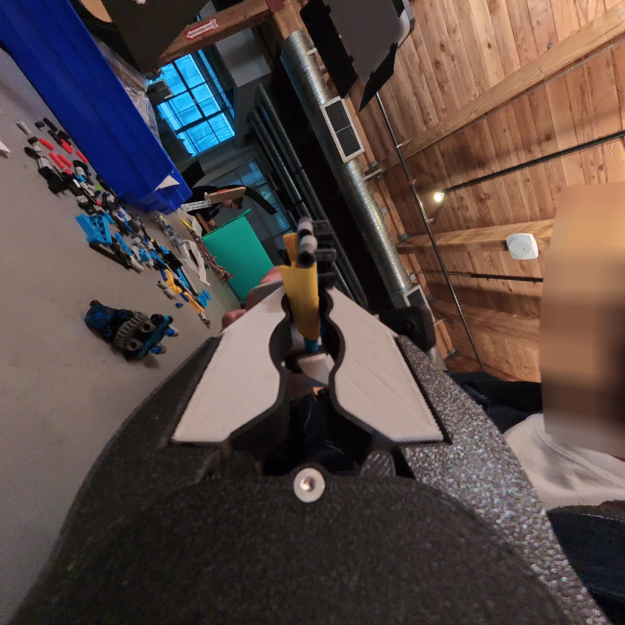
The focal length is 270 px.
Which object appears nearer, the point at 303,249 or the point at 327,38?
the point at 303,249

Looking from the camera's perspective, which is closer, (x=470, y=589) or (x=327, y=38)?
(x=470, y=589)

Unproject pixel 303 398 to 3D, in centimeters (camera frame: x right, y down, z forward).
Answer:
(-1.3, 12.3, 38.7)

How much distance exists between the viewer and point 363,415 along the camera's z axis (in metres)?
0.069

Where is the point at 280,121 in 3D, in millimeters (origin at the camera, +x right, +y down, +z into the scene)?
(-592, -3467, 4918)

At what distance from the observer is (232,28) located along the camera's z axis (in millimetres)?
3456

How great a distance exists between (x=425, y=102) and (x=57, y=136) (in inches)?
144.50

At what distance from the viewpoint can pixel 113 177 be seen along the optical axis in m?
0.414

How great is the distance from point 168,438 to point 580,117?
312.5 centimetres

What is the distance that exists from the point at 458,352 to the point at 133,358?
5416 millimetres

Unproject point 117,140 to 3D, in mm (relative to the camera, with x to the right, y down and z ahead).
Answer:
(-291, -256, 403)

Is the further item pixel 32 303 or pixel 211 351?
pixel 32 303

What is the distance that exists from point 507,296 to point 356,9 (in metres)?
3.696

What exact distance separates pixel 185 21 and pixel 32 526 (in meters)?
0.626

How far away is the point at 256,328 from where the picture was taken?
0.322ft

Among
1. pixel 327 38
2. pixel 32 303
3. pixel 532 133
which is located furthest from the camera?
pixel 532 133

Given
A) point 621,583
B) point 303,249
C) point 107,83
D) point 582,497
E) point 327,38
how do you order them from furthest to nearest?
1. point 327,38
2. point 107,83
3. point 582,497
4. point 621,583
5. point 303,249

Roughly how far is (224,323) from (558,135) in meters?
3.112

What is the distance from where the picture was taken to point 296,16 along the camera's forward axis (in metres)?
3.511

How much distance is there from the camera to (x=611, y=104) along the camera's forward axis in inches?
71.29

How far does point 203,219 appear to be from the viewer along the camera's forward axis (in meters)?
2.885

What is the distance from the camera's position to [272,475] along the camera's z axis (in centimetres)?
29.1

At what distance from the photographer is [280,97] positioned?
4768 millimetres
